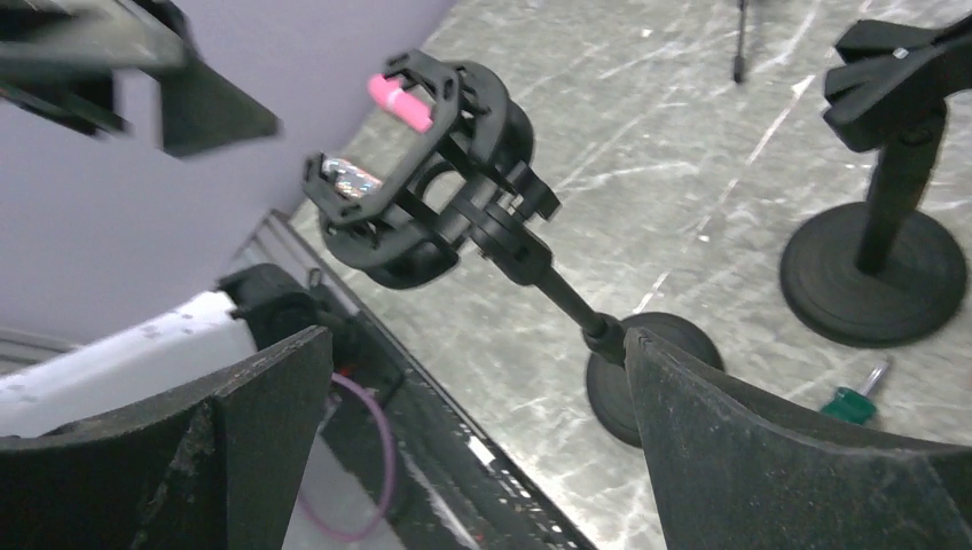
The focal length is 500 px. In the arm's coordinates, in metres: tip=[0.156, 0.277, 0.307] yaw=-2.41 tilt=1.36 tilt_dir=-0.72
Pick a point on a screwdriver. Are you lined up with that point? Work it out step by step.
Screwdriver: at (852, 407)
Spot straight below the gripper: (682, 443)
Offset right in the picture ~ 0.113 m
Offset up in the picture ~ 0.013 m
Picture right, in the arm's axes = (cos(yaw), sin(yaw)) = (cos(-2.41), sin(-2.41)) = (-0.744, -0.668)
Picture up, in the arm's axes = (-sin(yaw), cos(yaw)) = (0.668, -0.744)
Move = offset right * picture right + offset up * picture up = 0.113 * (-0.744, -0.668) + 0.013 * (0.668, -0.744) = (-0.075, -0.085) m
Target = tip + move = (0.156, 0.277) + (-0.075, -0.085) = (0.081, 0.192) m
Distance to move = sqrt((-0.075)**2 + (-0.085)**2) = 0.113 m
Lined up (within 0.02 m)? 0.113 >= 0.02, so no
